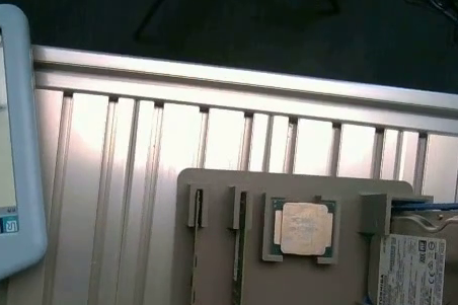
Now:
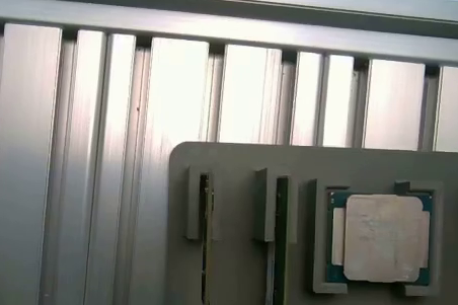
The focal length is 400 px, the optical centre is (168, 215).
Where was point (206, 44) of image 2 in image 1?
[197, 107]
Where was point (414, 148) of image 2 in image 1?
[325, 174]
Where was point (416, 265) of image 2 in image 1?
[324, 245]
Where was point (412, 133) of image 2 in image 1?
[324, 164]
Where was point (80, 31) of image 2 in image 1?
[120, 98]
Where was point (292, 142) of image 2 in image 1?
[250, 169]
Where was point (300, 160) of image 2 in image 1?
[255, 181]
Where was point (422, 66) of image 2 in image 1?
[330, 123]
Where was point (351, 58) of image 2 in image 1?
[286, 117]
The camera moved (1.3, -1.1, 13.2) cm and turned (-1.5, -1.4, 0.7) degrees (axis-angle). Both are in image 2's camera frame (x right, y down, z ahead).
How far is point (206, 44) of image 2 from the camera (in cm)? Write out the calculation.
In image 1: (197, 107)
Lens distortion: small
With the camera's turn undone = (197, 107) rotated by (1.5, 1.4, -0.7) degrees = (206, 95)
Shift in y = 95 - 44 = 51 px
Pixels from centre = 95 - 215 = -120 px
Depth = (focal length * move down - pixels from centre * move ahead) / shift = (400 * (-1.1) - (-120) * 13.2) / 51 = (-440 - (-1584)) / 51 = 1144 / 51 = 22.4 cm
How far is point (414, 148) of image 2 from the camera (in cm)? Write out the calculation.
In image 1: (325, 174)
Lens distortion: small
With the camera's turn undone = (325, 174) rotated by (1.5, 1.4, -0.7) degrees = (336, 161)
Shift in x = 336 - 414 = -78 px
Pixels from centre = 336 - 168 = 168 px
Depth = (focal length * move right - pixels from centre * move ahead) / shift = (400 * 1.3 - 168 * 13.2) / (-78) = (520 - 2217.6) / (-78) = -1697.6 / (-78) = 21.8 cm
